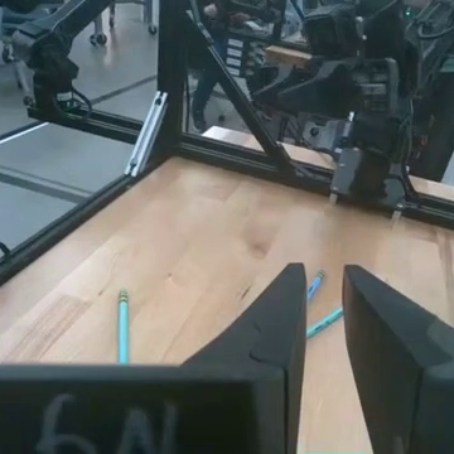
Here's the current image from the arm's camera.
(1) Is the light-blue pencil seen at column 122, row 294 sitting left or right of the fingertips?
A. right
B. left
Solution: B. left
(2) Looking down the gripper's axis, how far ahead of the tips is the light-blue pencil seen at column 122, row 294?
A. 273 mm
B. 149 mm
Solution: A. 273 mm
